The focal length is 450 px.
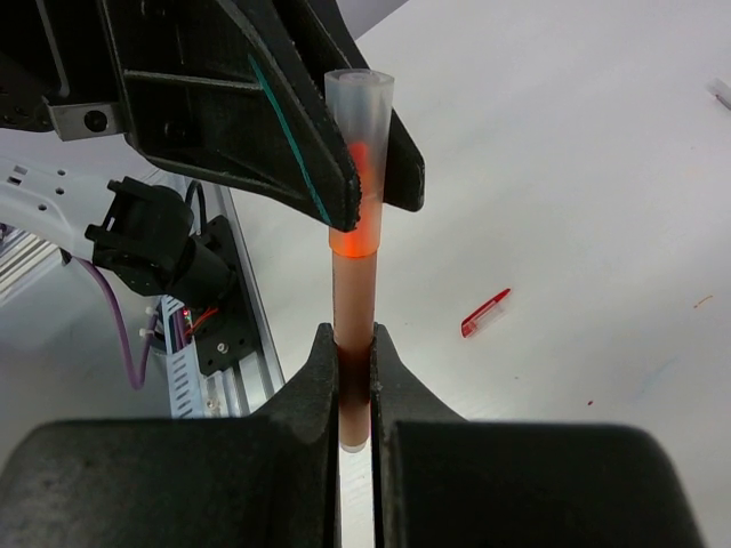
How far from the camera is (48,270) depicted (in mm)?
706

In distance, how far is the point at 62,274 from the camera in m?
0.679

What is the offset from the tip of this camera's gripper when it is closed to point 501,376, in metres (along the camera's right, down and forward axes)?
(0.102, 0.052, 0.173)

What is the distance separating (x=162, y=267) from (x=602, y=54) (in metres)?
0.445

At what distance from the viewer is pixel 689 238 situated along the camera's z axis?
1.007 ft

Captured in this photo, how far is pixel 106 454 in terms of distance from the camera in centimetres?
3.3

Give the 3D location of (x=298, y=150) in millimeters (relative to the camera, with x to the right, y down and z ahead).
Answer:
(-13, -25, 90)

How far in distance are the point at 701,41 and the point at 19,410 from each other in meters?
0.838

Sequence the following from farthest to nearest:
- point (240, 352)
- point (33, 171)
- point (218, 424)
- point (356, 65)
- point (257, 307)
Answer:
point (257, 307) > point (240, 352) > point (33, 171) > point (356, 65) > point (218, 424)

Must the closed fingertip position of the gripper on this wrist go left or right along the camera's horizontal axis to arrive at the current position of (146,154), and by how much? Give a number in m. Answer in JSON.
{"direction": "left", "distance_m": 0.059}

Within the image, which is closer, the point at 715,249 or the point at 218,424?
the point at 218,424

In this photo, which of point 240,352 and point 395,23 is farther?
point 395,23

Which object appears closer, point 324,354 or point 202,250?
point 324,354

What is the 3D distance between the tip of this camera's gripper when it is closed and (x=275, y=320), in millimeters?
306

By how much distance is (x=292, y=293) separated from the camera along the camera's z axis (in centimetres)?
44.8

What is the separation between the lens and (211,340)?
45.3 cm

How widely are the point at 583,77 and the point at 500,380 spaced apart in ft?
0.961

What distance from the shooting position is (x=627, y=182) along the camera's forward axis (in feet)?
1.131

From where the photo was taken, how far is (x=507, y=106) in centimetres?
43.4

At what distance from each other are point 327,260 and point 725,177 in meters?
0.327

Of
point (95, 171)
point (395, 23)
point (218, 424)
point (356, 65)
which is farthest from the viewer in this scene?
point (95, 171)

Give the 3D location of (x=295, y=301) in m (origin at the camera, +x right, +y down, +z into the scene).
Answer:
(-0.067, 0.026, 0.442)

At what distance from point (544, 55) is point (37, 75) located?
0.430 m

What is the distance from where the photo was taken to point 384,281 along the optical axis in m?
0.406

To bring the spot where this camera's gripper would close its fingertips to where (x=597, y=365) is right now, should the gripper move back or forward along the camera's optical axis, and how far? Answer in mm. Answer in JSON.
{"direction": "forward", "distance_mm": 148}

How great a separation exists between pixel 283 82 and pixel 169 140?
0.056 meters

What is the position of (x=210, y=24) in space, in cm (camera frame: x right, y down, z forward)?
(-3.4, -5.7, 10.0)
